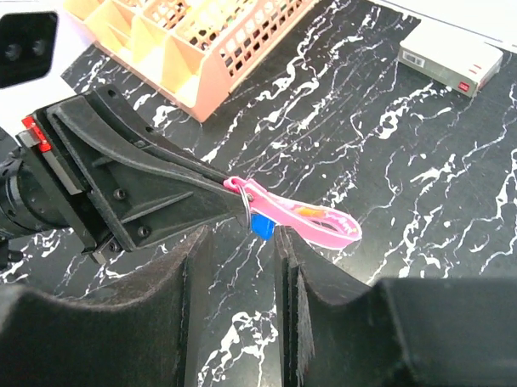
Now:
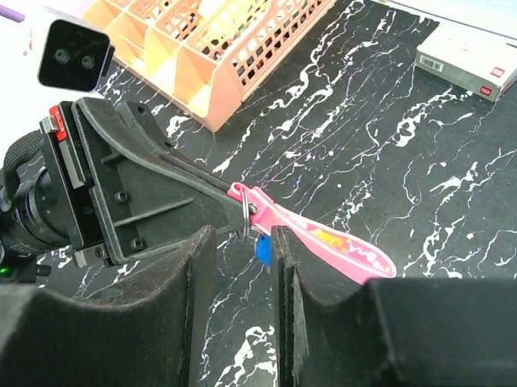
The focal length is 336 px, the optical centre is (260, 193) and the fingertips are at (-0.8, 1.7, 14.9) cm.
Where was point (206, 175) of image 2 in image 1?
[198, 166]
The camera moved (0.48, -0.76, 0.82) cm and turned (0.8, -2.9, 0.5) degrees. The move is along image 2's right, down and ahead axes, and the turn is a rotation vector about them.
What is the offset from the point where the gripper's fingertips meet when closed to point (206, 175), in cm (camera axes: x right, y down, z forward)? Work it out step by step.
Match in image 1: (198, 166)
Lens distortion: small
With the camera's turn undone = (198, 166) rotated by (-0.8, 2.9, -0.5) degrees = (215, 171)
Shift in x = 215 - 206 = 9 px, too small to triangulate
Depth by eye ≈ 19.6 cm
Right of the camera = (x - centre x) * depth / focal length = (206 - 260) * 19.6 / 336 = -3.2 cm
Down from the camera = (y - centre y) * depth / focal length = (175 - 193) * 19.6 / 336 = -1.1 cm
From the fingertips = (right, down, depth) - fingertips = (-3.2, -1.1, 19.6) - (-0.8, 1.7, 14.9) = (-2.4, -2.8, 4.7) cm
Is that point where the fingertips would close? no
